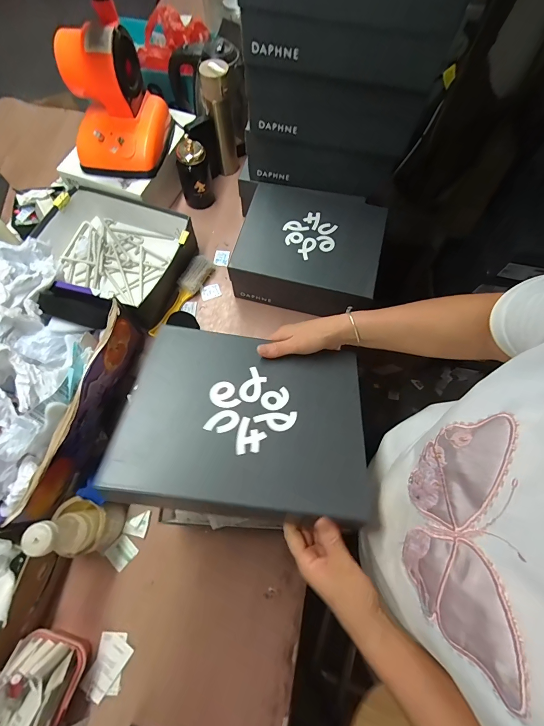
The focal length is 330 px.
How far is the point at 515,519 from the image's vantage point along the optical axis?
0.224 metres

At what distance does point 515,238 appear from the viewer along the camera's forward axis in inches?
42.09

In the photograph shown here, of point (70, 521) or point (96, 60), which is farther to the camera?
point (96, 60)

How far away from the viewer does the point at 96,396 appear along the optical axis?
0.603 m

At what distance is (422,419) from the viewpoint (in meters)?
0.469

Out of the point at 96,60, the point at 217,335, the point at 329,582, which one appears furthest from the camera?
the point at 96,60

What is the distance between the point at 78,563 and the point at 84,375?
323 millimetres

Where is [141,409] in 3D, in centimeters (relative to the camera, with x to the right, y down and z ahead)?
(-15.6, 5.6, 39.2)

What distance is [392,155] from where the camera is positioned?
645 mm

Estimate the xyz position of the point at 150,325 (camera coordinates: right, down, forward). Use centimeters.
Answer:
(-26.8, -8.2, 72.3)

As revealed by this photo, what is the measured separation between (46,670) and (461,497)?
0.605m

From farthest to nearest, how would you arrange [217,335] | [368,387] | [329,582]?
[368,387] > [217,335] > [329,582]

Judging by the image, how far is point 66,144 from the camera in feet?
3.153

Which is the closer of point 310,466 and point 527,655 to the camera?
point 527,655

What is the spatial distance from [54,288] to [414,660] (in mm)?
748

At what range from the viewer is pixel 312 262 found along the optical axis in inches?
26.13

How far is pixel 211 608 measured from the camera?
56.0 cm

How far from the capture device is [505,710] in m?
0.202

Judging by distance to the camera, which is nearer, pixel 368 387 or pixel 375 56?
pixel 375 56

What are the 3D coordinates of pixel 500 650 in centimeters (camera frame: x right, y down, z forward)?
(14.5, 18.2, 20.8)

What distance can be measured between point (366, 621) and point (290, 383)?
0.891ft

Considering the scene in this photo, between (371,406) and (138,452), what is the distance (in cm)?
115.4

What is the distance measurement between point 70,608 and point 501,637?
0.625 metres
